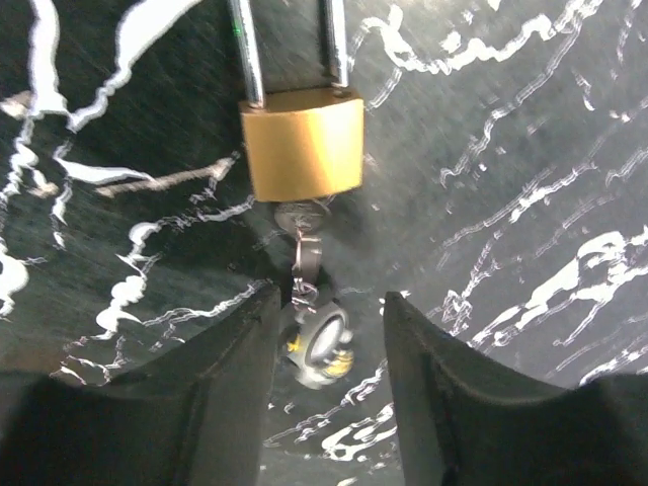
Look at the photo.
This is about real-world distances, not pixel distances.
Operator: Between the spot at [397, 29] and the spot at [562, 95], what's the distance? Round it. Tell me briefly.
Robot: It's about 6 centimeters.
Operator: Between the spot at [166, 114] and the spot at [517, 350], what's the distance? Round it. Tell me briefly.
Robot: It's about 22 centimeters.
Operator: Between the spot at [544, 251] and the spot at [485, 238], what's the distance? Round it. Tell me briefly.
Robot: It's about 3 centimeters.
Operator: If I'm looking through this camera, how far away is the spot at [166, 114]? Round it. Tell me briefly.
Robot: The depth is 11 centimeters.
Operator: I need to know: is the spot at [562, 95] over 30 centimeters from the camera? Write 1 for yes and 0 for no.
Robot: 0
